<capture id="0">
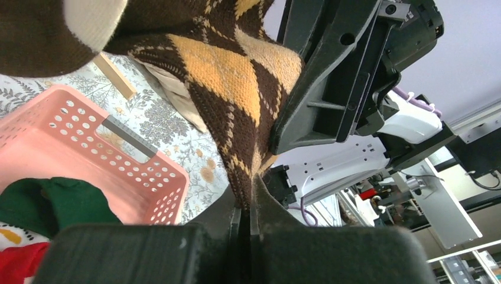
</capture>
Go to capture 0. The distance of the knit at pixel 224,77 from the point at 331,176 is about 44.6 centimetres.
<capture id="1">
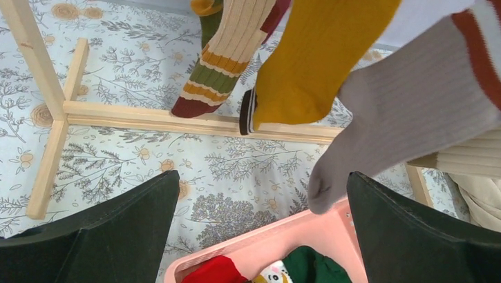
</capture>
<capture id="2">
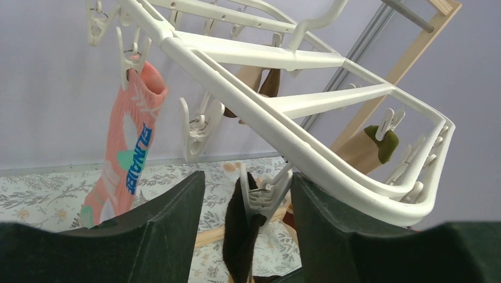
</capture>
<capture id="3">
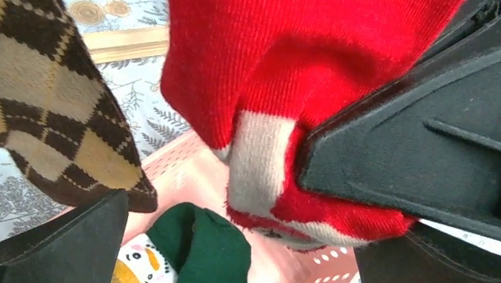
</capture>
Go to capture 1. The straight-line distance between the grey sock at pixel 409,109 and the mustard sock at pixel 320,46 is 8.6 centimetres.
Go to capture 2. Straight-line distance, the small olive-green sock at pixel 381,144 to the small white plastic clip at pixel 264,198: 29.4 centimetres.
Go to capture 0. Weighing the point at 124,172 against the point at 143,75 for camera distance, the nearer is the point at 124,172.
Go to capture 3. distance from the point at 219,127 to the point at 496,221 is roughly 8.4 centimetres
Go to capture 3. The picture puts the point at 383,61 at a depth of 8.7 centimetres.
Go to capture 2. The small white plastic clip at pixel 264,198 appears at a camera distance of 15.1 centimetres.
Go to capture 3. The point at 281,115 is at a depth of 8.3 centimetres.
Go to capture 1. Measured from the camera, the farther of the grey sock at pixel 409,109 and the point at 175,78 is the point at 175,78.
